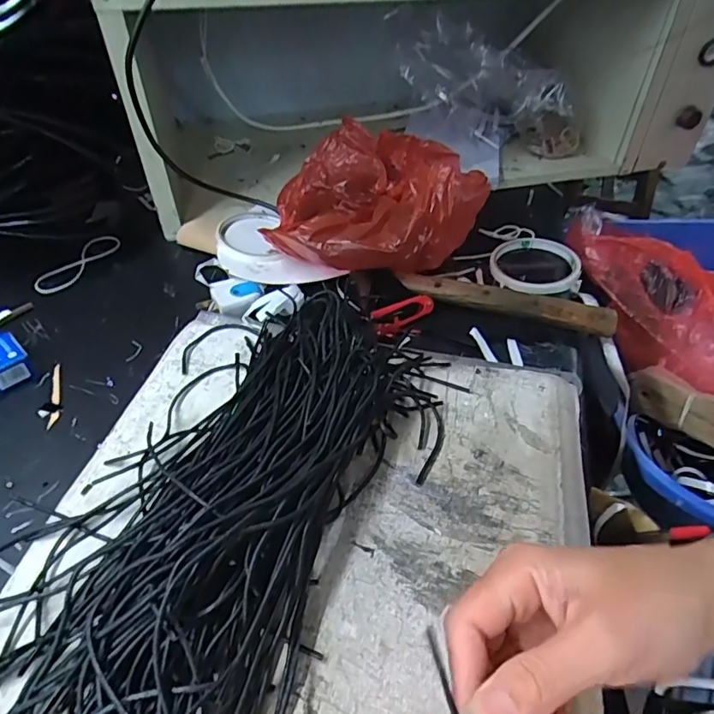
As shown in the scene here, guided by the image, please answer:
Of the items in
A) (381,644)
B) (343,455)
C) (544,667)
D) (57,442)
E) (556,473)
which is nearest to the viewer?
(544,667)

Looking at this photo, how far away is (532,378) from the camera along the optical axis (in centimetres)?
39.4

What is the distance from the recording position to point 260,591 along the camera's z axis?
0.846 feet

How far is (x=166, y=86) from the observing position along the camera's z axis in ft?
2.462

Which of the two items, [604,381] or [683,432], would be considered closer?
[604,381]

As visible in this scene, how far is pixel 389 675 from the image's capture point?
25.8 cm

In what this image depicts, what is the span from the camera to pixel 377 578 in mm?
291

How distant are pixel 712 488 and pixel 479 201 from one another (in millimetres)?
360

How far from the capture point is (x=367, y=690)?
0.253m

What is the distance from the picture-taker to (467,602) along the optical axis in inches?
8.53

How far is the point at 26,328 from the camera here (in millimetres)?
478

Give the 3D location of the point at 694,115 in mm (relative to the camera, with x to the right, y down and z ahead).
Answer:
(397, -284, 622)

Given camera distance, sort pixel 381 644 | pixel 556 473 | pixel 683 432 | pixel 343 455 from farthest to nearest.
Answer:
pixel 683 432, pixel 556 473, pixel 343 455, pixel 381 644

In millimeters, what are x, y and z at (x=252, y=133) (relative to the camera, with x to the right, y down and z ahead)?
(-148, -315, 749)

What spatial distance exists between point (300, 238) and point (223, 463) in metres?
0.229

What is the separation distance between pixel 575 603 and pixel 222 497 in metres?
0.178

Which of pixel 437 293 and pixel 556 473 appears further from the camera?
pixel 437 293

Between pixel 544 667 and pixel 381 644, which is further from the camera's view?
pixel 381 644

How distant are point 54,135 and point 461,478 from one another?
1.590ft

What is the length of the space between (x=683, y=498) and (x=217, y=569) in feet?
1.313

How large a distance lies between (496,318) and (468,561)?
0.234 meters

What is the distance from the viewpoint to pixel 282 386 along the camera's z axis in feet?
1.150

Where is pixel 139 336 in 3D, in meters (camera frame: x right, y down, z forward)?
(-0.196, -0.019, 0.476)
